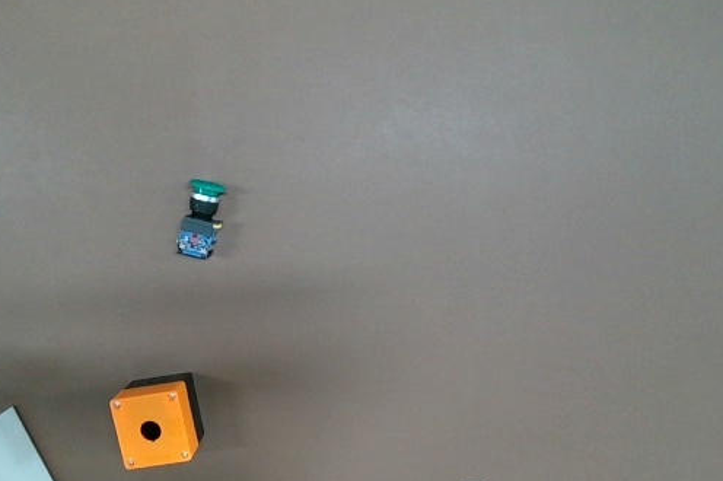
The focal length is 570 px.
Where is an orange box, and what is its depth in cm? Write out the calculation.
Pixel: (155, 411)
Edge pixels: (115, 431), (199, 412)
Size in the image = √((199 − 115)² + (431 − 412)²) = 86 px
True size ≈ 8.8 cm
Distance = focal length × true size / size in the image = 570 × 8.8 / 86 = 58.3 cm
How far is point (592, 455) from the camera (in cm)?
64.8
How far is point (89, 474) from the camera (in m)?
0.659
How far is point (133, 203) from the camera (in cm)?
60.5
